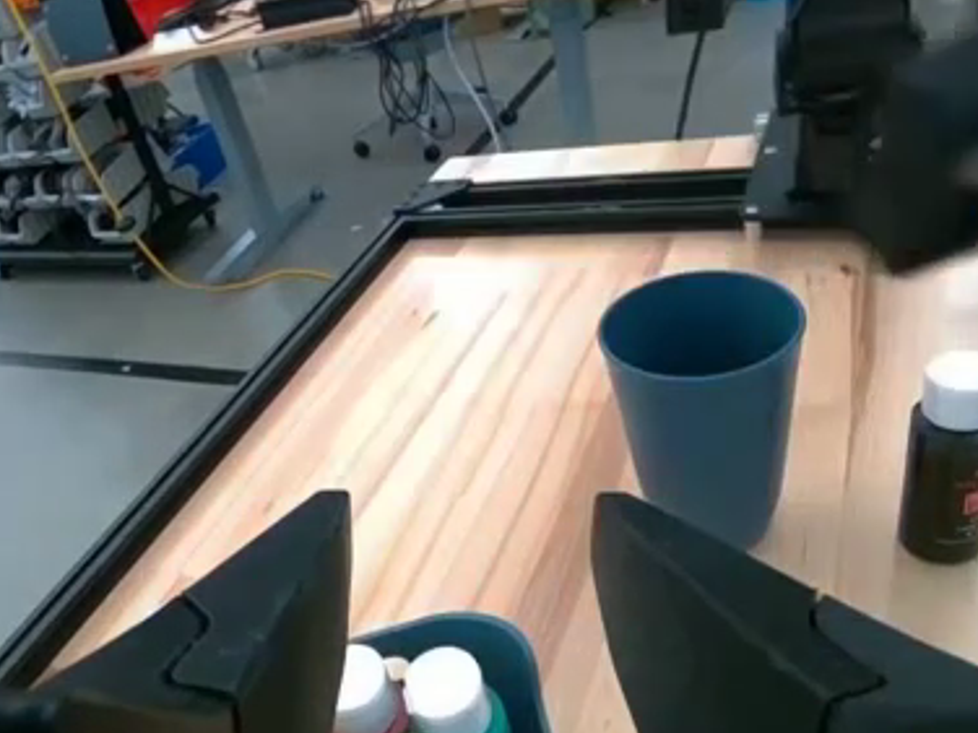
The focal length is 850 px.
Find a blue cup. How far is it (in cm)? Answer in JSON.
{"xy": [703, 401], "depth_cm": 35.0}
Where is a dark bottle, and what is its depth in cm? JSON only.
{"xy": [955, 456], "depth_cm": 35.2}
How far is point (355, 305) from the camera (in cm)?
74.7
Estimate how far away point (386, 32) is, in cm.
228.6
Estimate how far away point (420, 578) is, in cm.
46.7
